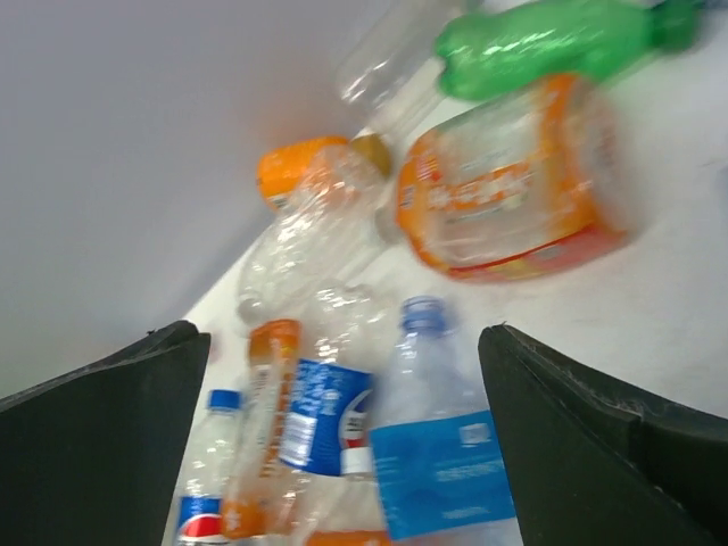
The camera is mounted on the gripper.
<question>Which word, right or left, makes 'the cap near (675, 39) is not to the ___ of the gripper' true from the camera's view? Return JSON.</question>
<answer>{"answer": "left"}</answer>
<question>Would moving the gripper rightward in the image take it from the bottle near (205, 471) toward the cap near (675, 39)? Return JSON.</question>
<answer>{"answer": "yes"}</answer>
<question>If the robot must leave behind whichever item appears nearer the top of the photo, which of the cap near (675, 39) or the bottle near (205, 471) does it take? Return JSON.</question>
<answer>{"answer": "the bottle"}</answer>
